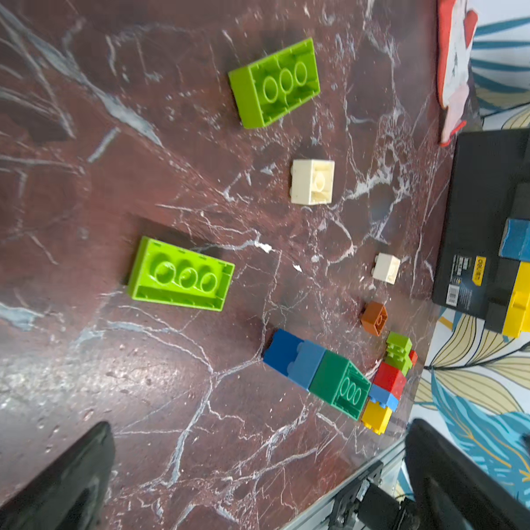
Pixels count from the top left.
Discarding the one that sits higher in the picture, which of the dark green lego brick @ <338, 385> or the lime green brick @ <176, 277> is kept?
the dark green lego brick
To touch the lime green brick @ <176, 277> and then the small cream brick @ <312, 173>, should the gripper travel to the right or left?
right
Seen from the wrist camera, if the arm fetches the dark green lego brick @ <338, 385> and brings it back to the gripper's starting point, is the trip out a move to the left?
no
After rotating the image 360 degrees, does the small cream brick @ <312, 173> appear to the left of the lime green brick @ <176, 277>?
no
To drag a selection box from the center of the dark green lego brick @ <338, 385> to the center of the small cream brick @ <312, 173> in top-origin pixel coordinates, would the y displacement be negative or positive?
negative
